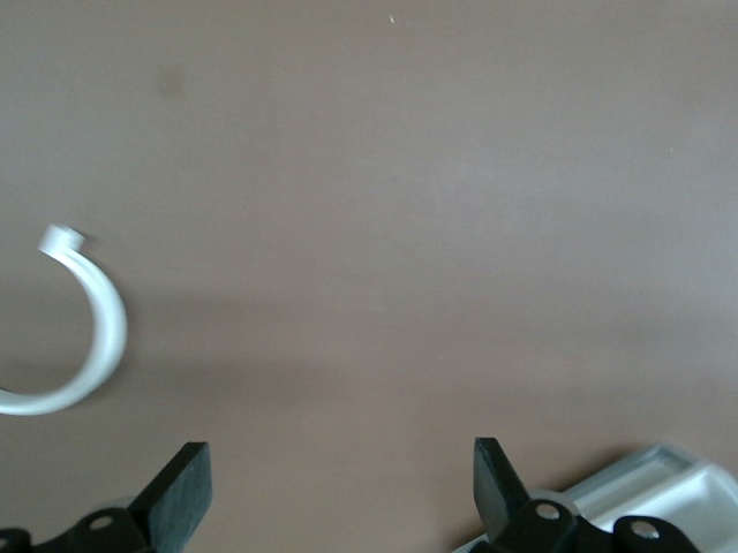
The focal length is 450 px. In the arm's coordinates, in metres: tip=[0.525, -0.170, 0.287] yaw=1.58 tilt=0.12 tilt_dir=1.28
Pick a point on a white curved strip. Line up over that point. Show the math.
White curved strip: pixel (60, 244)
Where the gripper would land: (330, 308)
Gap right in the image ≈ -0.244 m
Gap up in the image ≈ 0.070 m
Image right, in the arm's axes = (cos(yaw), sin(yaw)) = (cos(1.58), sin(1.58)) = (-0.009, 1.000)
Image up, in the arm's axes = (-sin(yaw), cos(yaw)) = (-1.000, -0.009)
Move = gap right · image right + gap up · image up = -0.244 · (-0.009, 1.000) + 0.070 · (-1.000, -0.009) = (-0.068, -0.245) m
New position = tip + move = (0.525, -0.170) + (-0.068, -0.245) = (0.457, -0.415) m
Length of the move = √((-0.068)² + (-0.245)²) = 0.254 m
Lined up before the move (within 0.02 m)? 0.254 ≥ 0.02, so no
